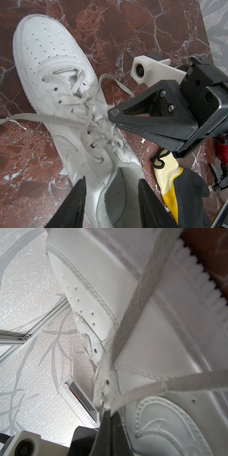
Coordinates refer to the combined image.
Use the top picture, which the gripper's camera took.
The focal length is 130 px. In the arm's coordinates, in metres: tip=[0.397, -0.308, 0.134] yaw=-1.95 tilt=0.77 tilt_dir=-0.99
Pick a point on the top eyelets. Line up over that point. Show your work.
Top eyelets: pixel (93, 146)
Where the gripper would land: (102, 180)
Offset right in the picture ≈ -0.005 m
Offset up in the picture ≈ 0.027 m
Picture right, in the arm's axes = (cos(yaw), sin(yaw)) = (cos(-1.95), sin(-1.95)) = (-0.370, -0.929)
Picture up, in the arm's axes = (-sin(yaw), cos(yaw)) = (0.929, -0.370)
Move = offset right × picture right + offset up × picture up = -0.005 × (-0.370, -0.929) + 0.027 × (0.929, -0.370) = (0.027, -0.005) m
Goal = tip + move = (0.397, -0.308) + (0.027, -0.005) = (0.424, -0.313) m
Distance to move = √(0.027² + (-0.005)²) = 0.027 m
Already lined up (within 0.02 m)? 0.027 ≥ 0.02, so no
